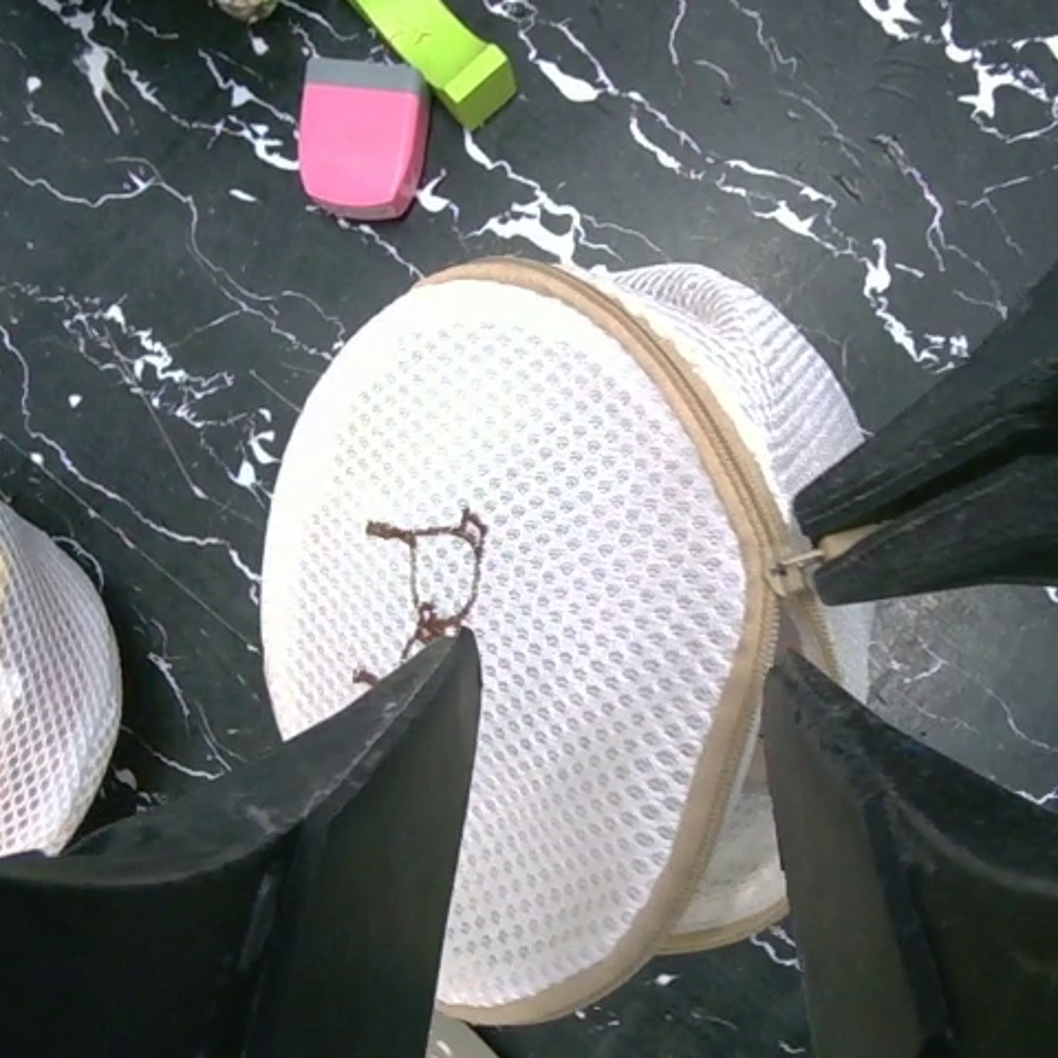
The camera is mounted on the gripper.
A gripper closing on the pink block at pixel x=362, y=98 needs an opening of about 4.5cm.
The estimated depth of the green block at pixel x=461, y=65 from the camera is 34.6cm.
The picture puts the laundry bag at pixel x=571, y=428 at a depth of 18.6cm.
